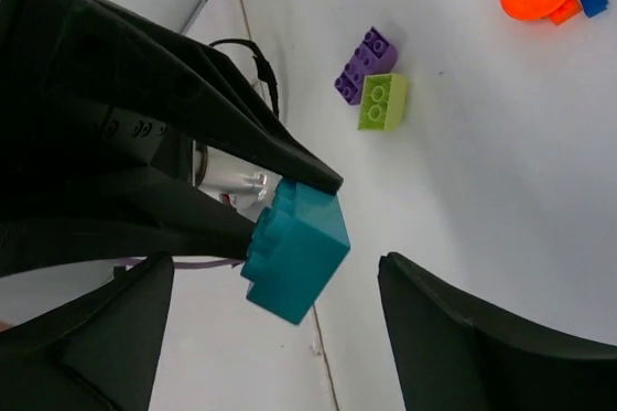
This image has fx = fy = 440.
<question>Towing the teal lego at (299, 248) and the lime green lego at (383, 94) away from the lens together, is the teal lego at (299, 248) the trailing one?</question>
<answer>Yes</answer>
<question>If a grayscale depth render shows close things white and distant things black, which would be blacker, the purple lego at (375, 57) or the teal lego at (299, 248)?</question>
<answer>The purple lego</answer>
